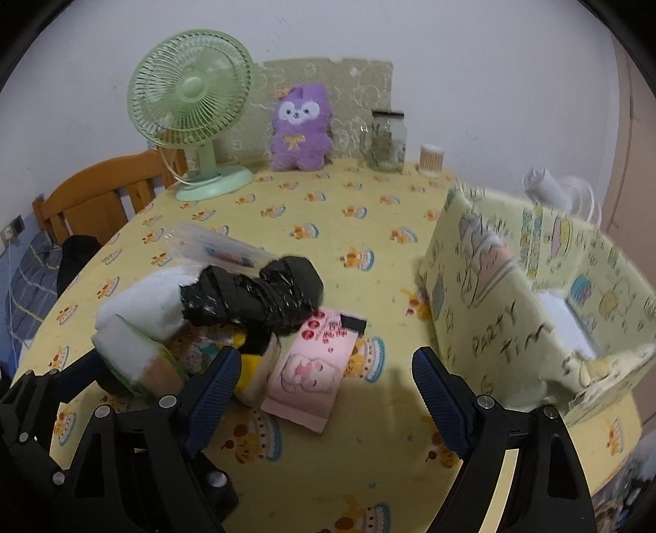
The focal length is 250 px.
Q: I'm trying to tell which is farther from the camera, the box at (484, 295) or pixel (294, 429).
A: Pixel (294, 429), by depth.
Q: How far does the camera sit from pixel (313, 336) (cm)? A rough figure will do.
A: About 17 cm.
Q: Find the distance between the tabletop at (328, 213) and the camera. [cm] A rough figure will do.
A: Depth: 34 cm.
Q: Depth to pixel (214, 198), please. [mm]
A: 416 mm.
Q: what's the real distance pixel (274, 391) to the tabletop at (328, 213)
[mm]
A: My estimate is 258 mm.
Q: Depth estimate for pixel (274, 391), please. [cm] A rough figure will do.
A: Close to 14 cm.
